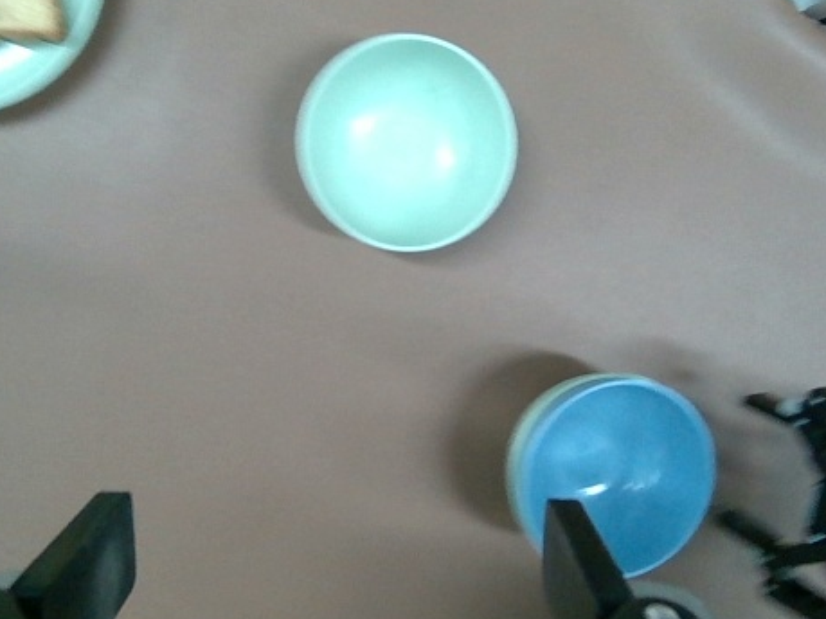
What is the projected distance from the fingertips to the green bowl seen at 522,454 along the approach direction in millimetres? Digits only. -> 280
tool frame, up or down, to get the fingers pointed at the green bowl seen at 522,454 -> down
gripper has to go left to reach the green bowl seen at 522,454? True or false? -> False.
